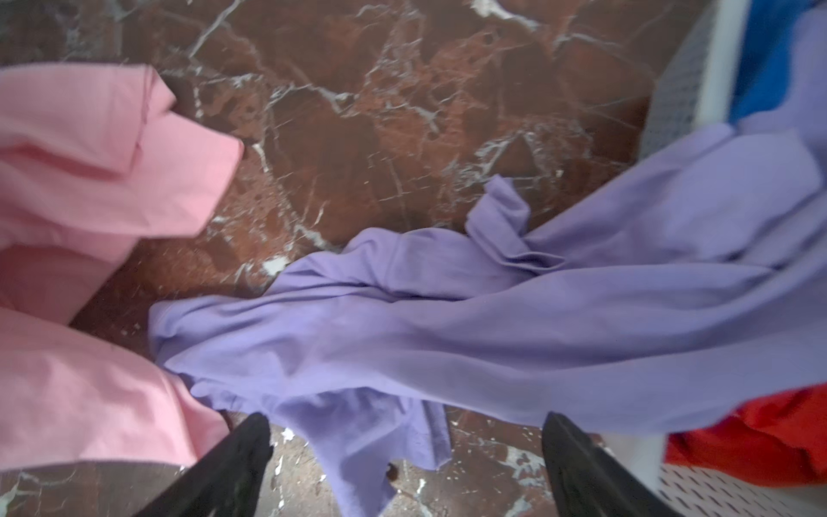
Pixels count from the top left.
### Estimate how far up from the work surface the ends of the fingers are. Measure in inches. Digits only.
5.5

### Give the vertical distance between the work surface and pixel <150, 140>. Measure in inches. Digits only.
0.0

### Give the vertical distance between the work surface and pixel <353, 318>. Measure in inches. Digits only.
2.1

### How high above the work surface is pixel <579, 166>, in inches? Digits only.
0.0

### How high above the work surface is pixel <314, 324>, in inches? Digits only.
1.6

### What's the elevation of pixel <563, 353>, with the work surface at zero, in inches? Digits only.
4.0

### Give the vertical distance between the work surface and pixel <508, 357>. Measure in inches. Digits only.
3.7

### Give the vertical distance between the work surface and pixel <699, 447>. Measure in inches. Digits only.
1.1

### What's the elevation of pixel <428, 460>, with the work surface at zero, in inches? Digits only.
0.8

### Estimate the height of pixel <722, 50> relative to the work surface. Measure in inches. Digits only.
4.1

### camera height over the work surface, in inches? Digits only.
9.5

